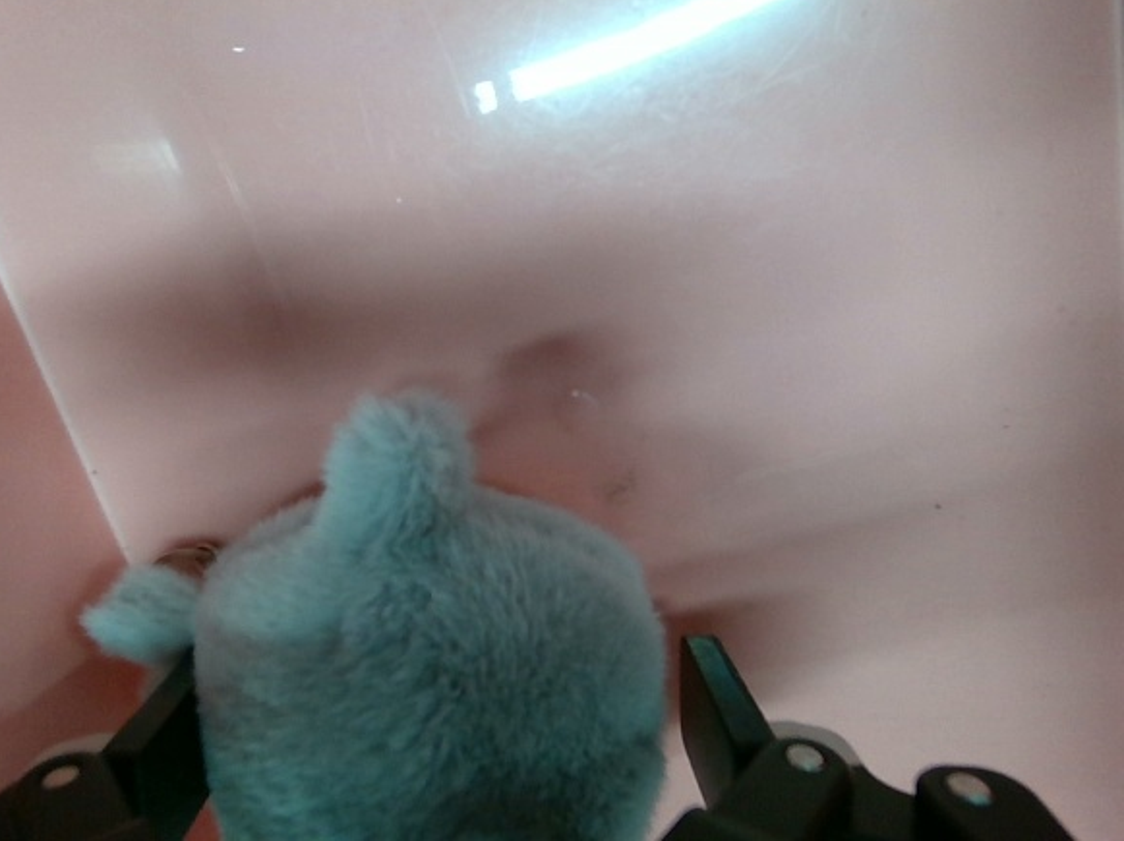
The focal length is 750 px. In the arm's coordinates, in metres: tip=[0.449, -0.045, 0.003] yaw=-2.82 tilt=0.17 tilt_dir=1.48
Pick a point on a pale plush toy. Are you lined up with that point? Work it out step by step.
Pale plush toy: pixel (430, 652)
Spot straight below the gripper: (463, 632)
Error right in the image ≈ 0.000 m
Error up in the image ≈ 0.026 m, after correcting for the viewing angle (in raw pixels, the point is below the landing spot)
Image right, in the arm's axes = (cos(yaw), sin(yaw)) = (cos(-2.82), sin(-2.82)) = (-0.949, -0.316)
Image up, in the arm's axes = (-sin(yaw), cos(yaw)) = (0.316, -0.949)
Move = error right × image right + error up × image up = 0.000 × (-0.949, -0.316) + 0.026 × (0.316, -0.949) = (0.008, -0.025) m
New position = tip + move = (0.449, -0.045) + (0.008, -0.025) = (0.457, -0.070) m
Distance to move = √(0.008² + (-0.025)²) = 0.026 m
Lined up (within 0.02 m)? 0.026 ≥ 0.02, so no
